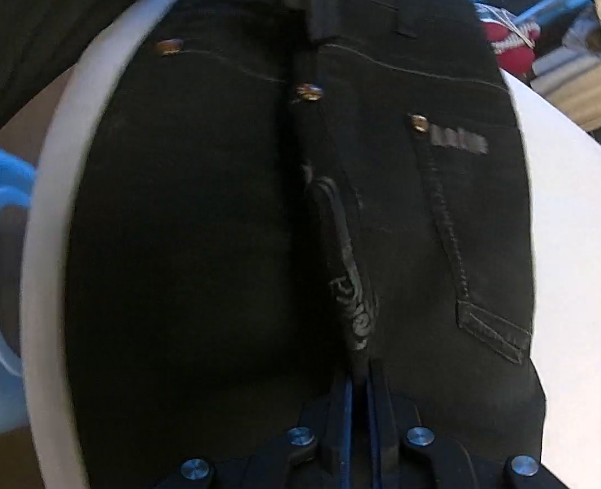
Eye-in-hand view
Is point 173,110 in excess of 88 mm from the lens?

yep

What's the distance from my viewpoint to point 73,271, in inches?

approx. 5.5 in

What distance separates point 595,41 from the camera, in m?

approx. 0.603 m

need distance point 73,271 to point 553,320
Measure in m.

approx. 0.384 m

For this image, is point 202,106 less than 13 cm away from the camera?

nope

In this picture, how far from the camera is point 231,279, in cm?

approx. 14.9 cm

